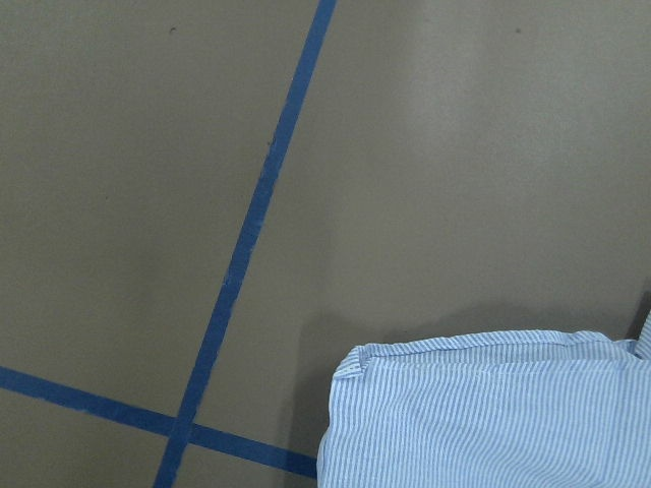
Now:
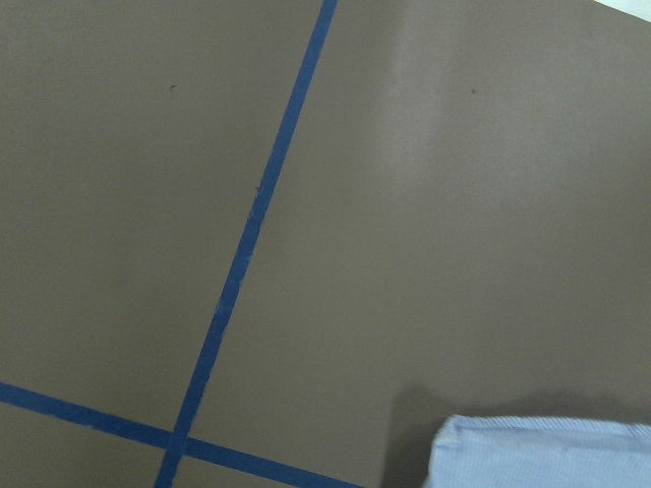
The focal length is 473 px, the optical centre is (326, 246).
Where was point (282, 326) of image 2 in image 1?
[298, 300]
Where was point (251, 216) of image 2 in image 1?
[263, 175]
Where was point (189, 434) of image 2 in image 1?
[195, 420]
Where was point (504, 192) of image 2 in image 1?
[553, 147]
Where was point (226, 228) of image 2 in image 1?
[234, 189]
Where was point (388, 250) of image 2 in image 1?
[419, 214]
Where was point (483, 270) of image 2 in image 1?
[530, 237]
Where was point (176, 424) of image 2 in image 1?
[180, 409]
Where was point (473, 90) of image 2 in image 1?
[518, 29]
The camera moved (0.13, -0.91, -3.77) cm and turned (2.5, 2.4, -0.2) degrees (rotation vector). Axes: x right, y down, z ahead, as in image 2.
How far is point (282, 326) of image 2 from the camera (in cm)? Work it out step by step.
In image 1: (298, 300)
Lens distortion: small
With the camera's turn undone = (298, 300) rotated by (-2.5, -2.4, 0.2) degrees = (278, 321)
Shift in y = 321 - 326 = -5 px, too small to triangulate
Depth by eye: about 29.5 cm
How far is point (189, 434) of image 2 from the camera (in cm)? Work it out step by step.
In image 1: (195, 420)
Lens distortion: small
With the camera's turn undone = (195, 420) rotated by (-2.5, -2.4, 0.2) degrees = (170, 446)
Shift in x = 170 - 189 = -19 px
Pixels from centre = 170 - 326 = -156 px
Depth = (focal length * move right - pixels from centre * move ahead) / shift = (473 * 0.13 - (-156) * (-3.77)) / (-19) = (61.49 - 588.12) / (-19) = -526.63 / (-19) = 27.7 cm
